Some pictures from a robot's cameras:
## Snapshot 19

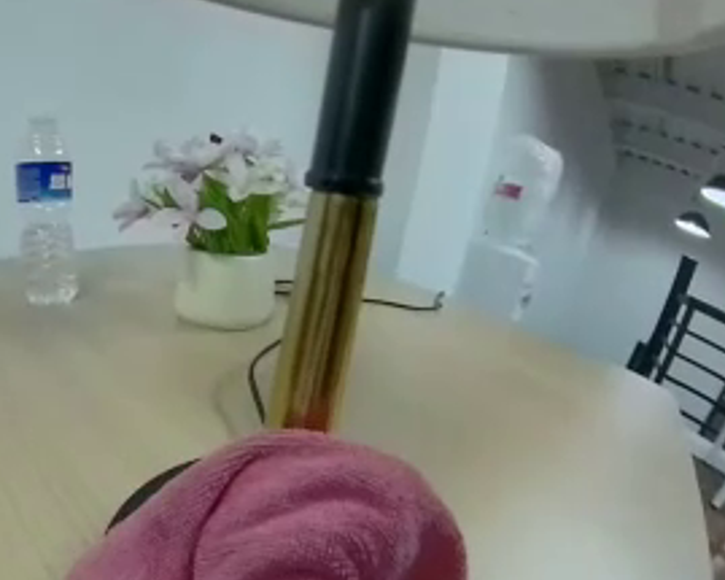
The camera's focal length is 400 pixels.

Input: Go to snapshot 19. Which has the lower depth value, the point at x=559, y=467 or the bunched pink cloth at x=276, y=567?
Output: Closer: the bunched pink cloth at x=276, y=567
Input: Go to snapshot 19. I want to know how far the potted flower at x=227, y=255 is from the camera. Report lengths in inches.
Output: 16.1in from the camera.
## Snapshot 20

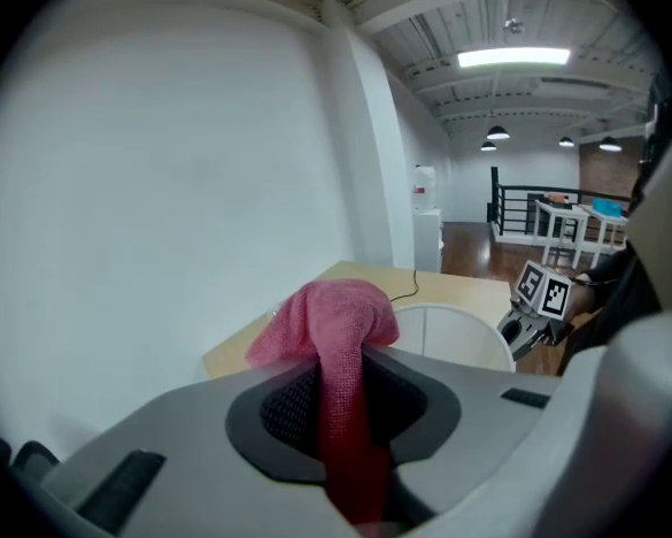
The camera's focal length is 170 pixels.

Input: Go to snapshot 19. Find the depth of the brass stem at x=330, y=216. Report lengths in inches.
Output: Its depth is about 3.8in.
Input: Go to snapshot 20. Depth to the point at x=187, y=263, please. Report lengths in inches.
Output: 22.7in from the camera.
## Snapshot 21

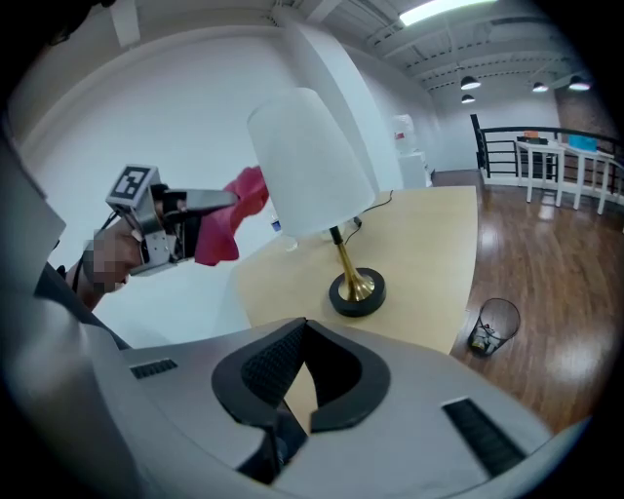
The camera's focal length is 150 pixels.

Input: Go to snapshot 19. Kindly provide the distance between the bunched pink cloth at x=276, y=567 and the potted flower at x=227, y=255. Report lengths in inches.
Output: Looks like 14.4in.
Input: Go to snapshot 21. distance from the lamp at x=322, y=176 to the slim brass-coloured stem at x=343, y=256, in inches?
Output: Somewhere around 6.5in.
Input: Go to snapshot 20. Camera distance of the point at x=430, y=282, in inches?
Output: I'd estimate 31.1in.
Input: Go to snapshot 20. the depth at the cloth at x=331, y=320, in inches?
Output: Roughly 3.9in from the viewpoint.
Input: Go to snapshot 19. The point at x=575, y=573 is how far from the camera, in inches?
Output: Roughly 7.3in.
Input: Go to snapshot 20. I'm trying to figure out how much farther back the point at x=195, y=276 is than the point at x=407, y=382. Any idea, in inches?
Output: The point at x=195, y=276 is farther by 21.4in.
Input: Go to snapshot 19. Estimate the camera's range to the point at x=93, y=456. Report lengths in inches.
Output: Roughly 6.8in.
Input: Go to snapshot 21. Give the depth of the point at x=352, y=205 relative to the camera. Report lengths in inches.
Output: Close to 6.5in.
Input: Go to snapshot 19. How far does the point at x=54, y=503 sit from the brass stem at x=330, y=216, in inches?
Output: Around 7.0in, point to point.
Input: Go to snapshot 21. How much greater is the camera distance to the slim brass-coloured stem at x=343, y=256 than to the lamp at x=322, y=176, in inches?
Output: Close to 4.7in.
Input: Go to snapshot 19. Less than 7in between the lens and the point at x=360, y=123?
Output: yes
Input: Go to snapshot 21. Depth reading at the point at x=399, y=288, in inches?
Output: Roughly 11.1in.
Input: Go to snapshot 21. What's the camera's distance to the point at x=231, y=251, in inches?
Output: I'd say 7.3in.
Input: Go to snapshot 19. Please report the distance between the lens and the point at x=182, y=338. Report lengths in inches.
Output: Close to 14.3in.
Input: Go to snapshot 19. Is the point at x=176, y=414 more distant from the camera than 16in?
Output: no
